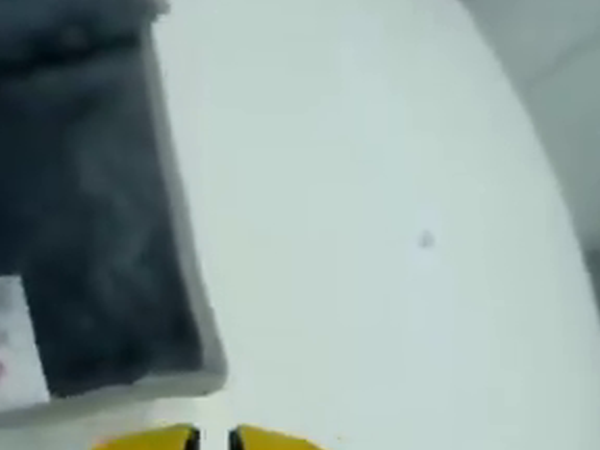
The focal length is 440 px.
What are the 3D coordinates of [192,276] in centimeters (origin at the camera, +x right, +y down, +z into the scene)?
(-4.1, 2.0, 16.7)

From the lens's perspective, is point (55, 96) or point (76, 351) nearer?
point (76, 351)

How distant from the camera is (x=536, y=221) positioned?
53.0 centimetres

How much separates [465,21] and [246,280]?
0.801 m

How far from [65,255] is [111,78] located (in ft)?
0.286

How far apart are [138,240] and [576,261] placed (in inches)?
28.18

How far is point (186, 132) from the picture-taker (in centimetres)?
20.4

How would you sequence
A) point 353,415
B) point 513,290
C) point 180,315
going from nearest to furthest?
point 180,315
point 353,415
point 513,290

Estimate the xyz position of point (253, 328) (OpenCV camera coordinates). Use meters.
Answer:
(-0.019, 0.044, 0.187)

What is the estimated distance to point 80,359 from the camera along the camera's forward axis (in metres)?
0.123

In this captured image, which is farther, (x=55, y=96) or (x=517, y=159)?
(x=517, y=159)

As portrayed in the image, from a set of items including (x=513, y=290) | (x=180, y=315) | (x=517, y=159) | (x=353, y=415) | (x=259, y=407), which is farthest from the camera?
(x=517, y=159)

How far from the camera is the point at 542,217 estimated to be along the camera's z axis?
1.835 feet

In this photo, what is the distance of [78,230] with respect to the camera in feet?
0.466

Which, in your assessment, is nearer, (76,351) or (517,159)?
(76,351)

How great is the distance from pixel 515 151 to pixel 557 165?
193.0 centimetres

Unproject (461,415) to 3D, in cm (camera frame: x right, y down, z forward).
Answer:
(11.5, 12.5, 26.8)

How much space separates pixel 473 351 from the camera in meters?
0.303

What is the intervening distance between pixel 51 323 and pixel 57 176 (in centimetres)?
5.6

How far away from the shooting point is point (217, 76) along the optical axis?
0.235m

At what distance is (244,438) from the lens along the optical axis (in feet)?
0.333

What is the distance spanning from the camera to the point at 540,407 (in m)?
0.364

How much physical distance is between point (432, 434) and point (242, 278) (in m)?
0.157
